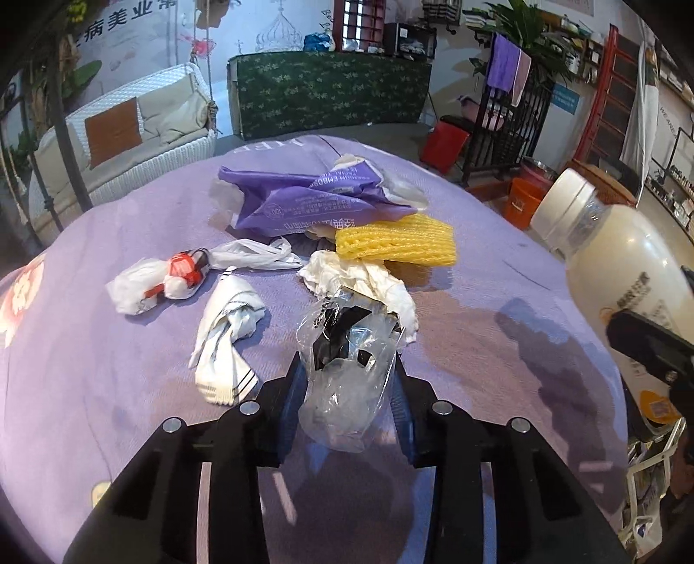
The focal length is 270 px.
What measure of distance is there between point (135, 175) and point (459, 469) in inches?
54.16

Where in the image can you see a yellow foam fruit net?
[397,241]

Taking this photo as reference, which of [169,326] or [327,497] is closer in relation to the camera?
[327,497]

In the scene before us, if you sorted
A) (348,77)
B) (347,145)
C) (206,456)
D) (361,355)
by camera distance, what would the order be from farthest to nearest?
(348,77), (347,145), (361,355), (206,456)

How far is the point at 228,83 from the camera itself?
159.3 centimetres

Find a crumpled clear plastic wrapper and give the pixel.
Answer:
(347, 365)

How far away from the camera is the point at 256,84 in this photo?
147.9 centimetres

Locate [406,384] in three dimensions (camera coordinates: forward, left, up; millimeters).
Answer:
(92, -21, -34)

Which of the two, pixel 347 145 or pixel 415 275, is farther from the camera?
pixel 347 145

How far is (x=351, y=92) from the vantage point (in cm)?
187.4

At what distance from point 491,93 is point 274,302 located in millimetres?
1580

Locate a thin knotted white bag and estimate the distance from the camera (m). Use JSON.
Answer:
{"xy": [256, 256], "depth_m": 0.207}

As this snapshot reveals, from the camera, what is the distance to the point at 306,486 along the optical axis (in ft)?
0.368

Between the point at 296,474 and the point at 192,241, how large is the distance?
0.704 feet

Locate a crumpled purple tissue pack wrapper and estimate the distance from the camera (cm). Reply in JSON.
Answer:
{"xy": [312, 200], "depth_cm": 18.2}

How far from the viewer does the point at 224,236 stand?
0.225 m

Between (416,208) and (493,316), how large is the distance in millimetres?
104

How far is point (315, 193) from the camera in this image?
0.178 meters

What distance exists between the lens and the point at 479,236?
0.238 meters

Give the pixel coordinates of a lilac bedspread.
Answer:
[109,347]

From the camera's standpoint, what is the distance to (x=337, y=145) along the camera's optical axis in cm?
32.5

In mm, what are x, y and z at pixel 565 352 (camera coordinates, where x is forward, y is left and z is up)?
(159, -175, -49)
